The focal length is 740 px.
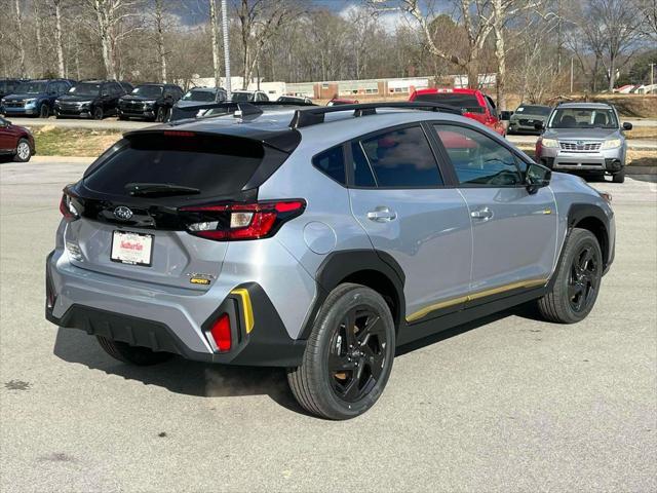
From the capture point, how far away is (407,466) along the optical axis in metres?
3.55

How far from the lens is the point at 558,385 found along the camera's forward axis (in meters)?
4.56

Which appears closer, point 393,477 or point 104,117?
point 393,477

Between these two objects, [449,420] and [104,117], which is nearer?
[449,420]

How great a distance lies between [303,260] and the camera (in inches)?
144

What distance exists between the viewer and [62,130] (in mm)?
28484

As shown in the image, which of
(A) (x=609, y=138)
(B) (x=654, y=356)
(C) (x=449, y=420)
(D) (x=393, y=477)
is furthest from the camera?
(A) (x=609, y=138)

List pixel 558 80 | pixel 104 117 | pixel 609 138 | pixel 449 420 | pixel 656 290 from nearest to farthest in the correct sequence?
pixel 449 420, pixel 656 290, pixel 609 138, pixel 104 117, pixel 558 80

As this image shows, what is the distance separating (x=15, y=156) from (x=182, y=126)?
1815 centimetres

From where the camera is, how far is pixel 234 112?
4848 mm

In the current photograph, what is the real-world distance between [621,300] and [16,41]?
6971 centimetres

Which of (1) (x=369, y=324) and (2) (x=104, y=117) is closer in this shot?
(1) (x=369, y=324)

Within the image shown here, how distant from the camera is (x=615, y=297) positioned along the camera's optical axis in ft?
21.6

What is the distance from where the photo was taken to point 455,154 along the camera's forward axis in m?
4.82

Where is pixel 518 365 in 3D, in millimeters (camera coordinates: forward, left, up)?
(4930, -1271, -792)

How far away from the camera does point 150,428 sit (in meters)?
3.99

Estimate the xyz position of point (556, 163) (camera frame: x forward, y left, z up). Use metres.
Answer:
(15.69, -4.85, 1.76)

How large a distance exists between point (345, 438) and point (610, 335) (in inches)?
104

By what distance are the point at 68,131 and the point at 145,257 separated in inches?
1040

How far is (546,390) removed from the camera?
4.47 m

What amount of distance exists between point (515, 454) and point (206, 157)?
219 centimetres

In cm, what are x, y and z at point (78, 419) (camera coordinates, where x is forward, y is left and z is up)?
(412, 139, -96)

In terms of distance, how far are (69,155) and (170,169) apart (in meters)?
21.0
